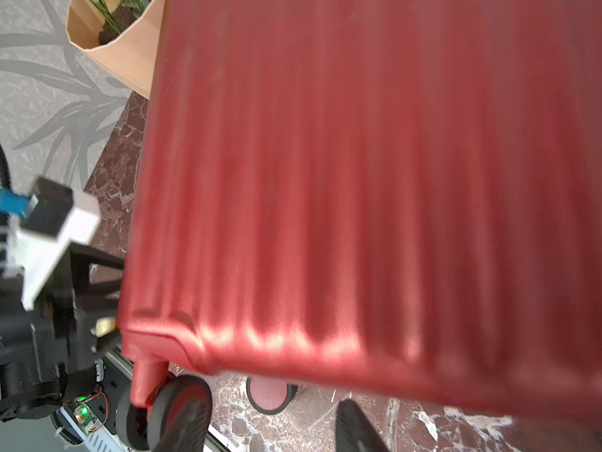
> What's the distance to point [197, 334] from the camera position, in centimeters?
Looks like 18.2 cm.
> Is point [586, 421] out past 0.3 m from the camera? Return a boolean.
False
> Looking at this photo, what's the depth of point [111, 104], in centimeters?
Roughly 66.8 cm from the viewpoint.
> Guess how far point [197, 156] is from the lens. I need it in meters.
Roughly 0.211 m.
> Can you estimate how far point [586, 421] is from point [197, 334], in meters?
About 0.187 m apart.
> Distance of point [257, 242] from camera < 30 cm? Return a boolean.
True
